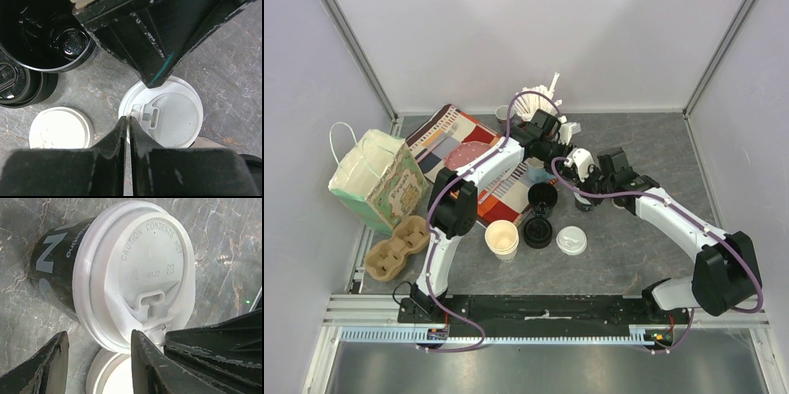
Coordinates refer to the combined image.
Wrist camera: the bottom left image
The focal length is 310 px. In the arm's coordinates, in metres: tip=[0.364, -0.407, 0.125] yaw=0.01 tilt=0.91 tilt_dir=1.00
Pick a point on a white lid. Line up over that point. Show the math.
White lid: at (139, 271)
Spot straight below the gripper: (82, 329)
Offset right in the picture ~ 0.031 m
Offset up in the picture ~ 0.029 m
Picture right, in the arm's axes = (cos(yaw), sin(yaw)) = (cos(0.01), sin(0.01)) = (1.000, 0.010)
Picture up, in the arm's axes = (-sin(yaw), cos(yaw)) = (-0.010, 1.000)
Move = offset right * picture right + offset up * picture up = 0.031 * (1.000, 0.010) + 0.029 * (-0.010, 1.000) = (0.031, 0.029) m
Target = tip + move = (0.364, -0.407) + (0.031, 0.029) = (0.395, -0.378) m
Distance to move = sqrt(0.031**2 + 0.029**2) = 0.042 m
Lined up already (within 0.02 m)? 0.042 >= 0.02, so no
